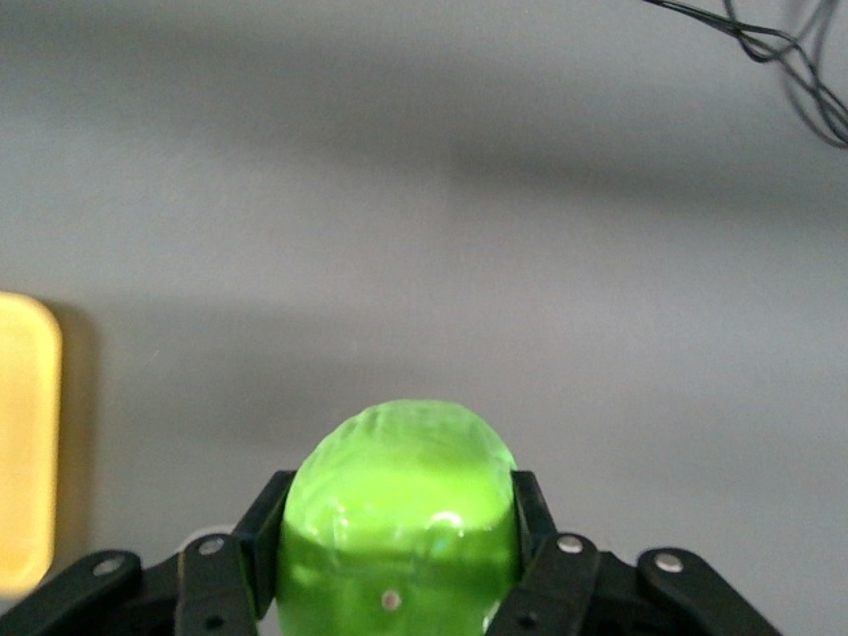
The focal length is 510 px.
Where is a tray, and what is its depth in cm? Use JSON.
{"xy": [25, 439], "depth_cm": 45.4}
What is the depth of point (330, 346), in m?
0.44
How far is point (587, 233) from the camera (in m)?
0.42
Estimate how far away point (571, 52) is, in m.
0.40
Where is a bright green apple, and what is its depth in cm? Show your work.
Pixel: (398, 464)
Endpoints: (282, 518), (517, 518)
Apparent size = 517 - 282 = 235 px
Physical size ≈ 5.8 cm
Depth = focal length · physical size / apparent size = 510 · 5.8 / 235 = 12.6 cm
